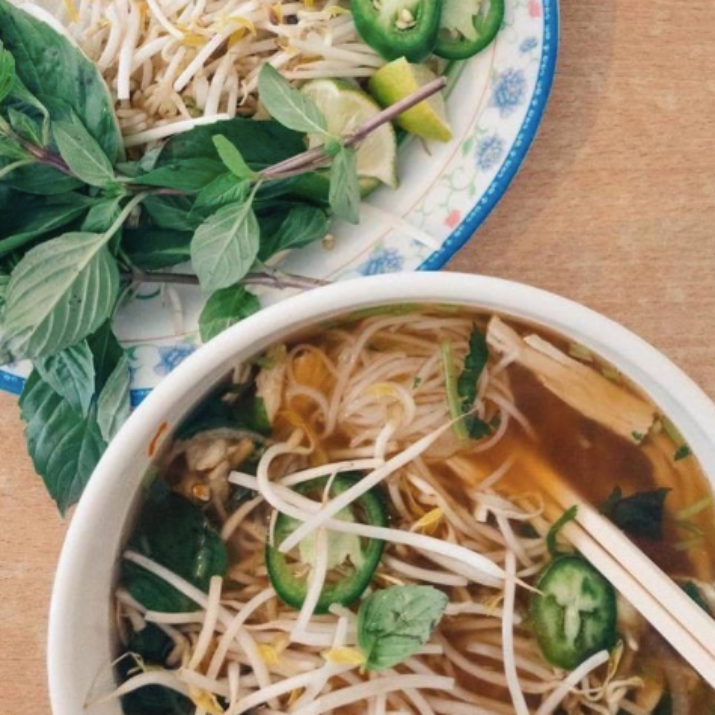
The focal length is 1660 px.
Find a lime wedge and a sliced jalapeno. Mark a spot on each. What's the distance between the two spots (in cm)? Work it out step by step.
Lime wedge: pixel (352, 118), depth: about 54.5 cm
Sliced jalapeno: pixel (341, 551), depth: about 49.3 cm
Offset across the image: about 13.6 cm
Depth offset = 54.5 - 49.3 = 5.2 cm
Total distance = sqrt(offset across the image^2 + depth offset^2) = sqrt(13.6^2 + 5.2^2) = 14.6 cm
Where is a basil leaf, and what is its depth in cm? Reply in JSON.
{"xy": [242, 138], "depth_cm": 54.1}
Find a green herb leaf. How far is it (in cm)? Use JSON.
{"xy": [59, 441], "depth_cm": 54.7}
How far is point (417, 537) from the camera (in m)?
0.49
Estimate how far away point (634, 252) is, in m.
0.55
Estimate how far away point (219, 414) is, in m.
0.50
